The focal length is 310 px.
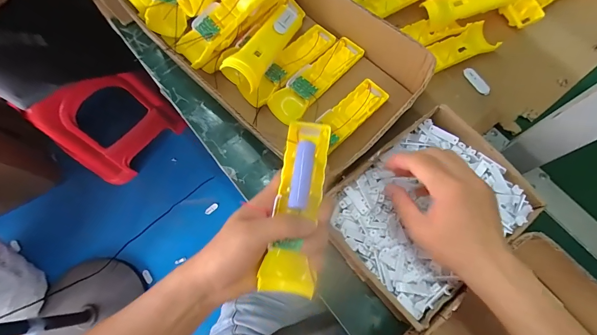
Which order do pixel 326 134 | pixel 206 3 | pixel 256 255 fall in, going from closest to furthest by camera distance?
pixel 256 255
pixel 326 134
pixel 206 3

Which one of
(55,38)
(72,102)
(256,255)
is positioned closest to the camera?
(256,255)

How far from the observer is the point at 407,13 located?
1.612 feet

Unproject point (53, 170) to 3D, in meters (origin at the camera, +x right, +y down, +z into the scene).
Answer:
(-0.965, 0.010, 1.261)

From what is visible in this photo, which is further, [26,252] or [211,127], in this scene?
[26,252]

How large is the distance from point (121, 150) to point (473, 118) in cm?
115.3

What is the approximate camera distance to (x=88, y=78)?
0.880 metres

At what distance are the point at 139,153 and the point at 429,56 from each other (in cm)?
114.4

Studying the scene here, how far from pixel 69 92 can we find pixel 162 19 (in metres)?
0.594

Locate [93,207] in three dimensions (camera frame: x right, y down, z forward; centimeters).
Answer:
(-81.0, 15.6, 125.9)

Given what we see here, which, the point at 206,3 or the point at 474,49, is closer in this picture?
the point at 206,3

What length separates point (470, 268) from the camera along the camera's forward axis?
26.2 cm

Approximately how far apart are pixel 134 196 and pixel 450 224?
4.178 feet

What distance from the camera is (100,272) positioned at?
3.551 ft

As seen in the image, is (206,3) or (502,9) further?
(502,9)

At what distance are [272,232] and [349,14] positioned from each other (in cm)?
33.6

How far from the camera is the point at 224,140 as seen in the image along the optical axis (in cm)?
46.0

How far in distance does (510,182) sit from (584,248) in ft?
0.494

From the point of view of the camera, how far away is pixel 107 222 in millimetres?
1263

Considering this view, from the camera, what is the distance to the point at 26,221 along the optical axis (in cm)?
122.2

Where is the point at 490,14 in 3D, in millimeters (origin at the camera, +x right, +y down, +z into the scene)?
(322, -256, 499)

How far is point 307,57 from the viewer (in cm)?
45.7

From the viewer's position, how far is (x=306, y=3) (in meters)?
0.479
